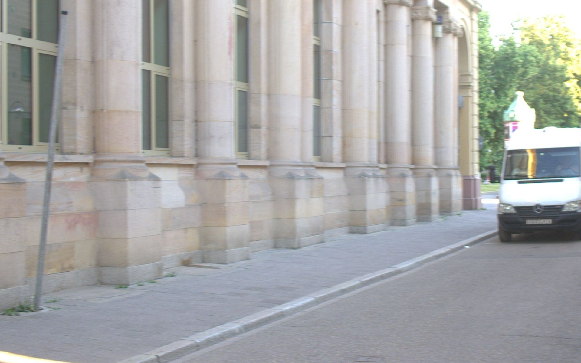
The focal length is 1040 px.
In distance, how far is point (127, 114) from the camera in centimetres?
1288

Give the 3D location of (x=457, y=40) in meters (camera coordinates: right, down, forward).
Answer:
(5.11, -4.13, 31.36)

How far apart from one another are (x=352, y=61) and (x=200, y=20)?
7514 mm

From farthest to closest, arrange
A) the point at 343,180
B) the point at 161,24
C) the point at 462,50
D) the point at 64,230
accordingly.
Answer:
the point at 462,50, the point at 343,180, the point at 161,24, the point at 64,230

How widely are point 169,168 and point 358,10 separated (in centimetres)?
936

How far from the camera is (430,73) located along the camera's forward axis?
2867 cm

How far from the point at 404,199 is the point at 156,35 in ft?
39.7

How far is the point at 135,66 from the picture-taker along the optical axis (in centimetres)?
1297

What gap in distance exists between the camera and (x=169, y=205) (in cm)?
1411

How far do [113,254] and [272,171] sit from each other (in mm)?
5902

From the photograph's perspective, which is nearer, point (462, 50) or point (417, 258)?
point (417, 258)

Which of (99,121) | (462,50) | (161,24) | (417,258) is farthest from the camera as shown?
(462,50)

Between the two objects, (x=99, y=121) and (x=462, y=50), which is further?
(x=462, y=50)

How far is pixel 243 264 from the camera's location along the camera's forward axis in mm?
15720

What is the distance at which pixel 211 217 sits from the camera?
15.6 metres

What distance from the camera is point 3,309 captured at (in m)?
10.2

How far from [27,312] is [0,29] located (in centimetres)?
283

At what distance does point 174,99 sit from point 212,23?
1.29 meters

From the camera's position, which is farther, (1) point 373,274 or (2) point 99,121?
(1) point 373,274

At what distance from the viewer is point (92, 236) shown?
12.5 metres

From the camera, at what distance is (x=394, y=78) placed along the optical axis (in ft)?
85.9

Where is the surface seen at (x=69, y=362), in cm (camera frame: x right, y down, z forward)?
(-178, 150, 844)

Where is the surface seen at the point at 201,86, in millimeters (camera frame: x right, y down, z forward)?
(-1323, -1386, 15843)
